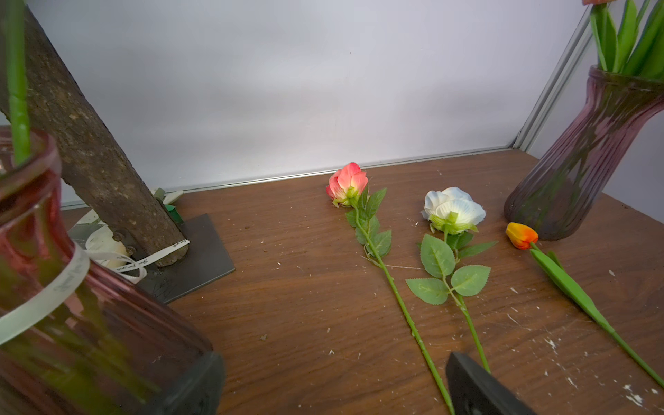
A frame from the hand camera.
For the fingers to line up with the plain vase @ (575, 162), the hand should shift 34.0 cm to the right.
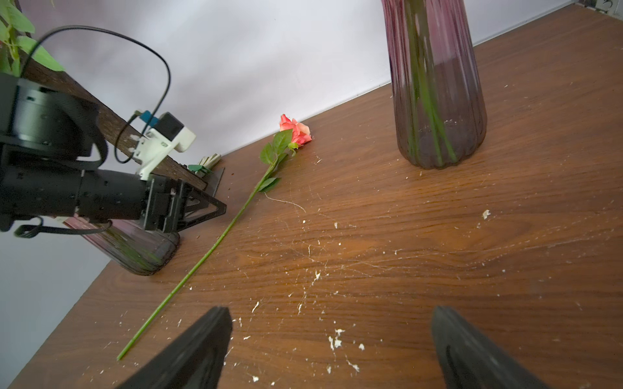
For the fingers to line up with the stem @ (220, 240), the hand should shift 19.9 cm to the left.
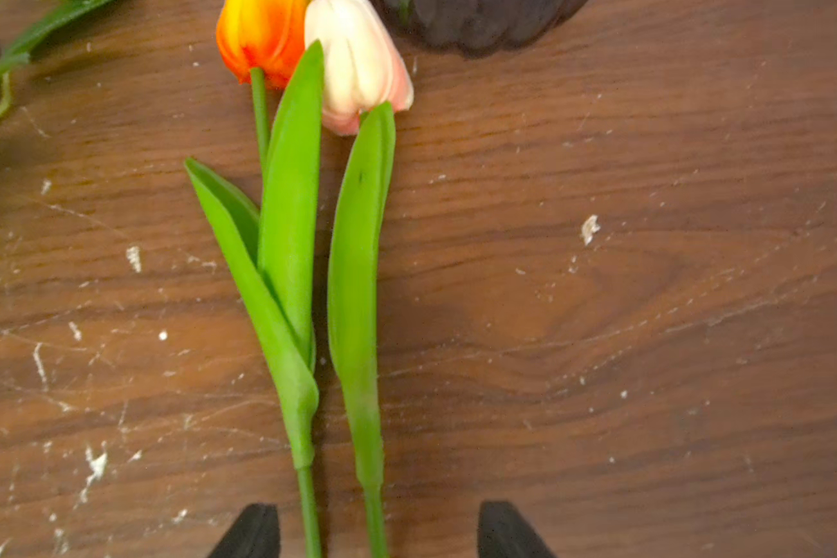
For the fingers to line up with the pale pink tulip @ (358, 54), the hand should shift 0.6 cm to the left.
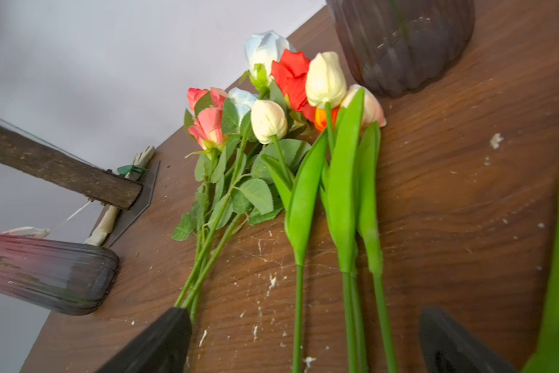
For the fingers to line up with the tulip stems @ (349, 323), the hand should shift 2.8 cm to the right.
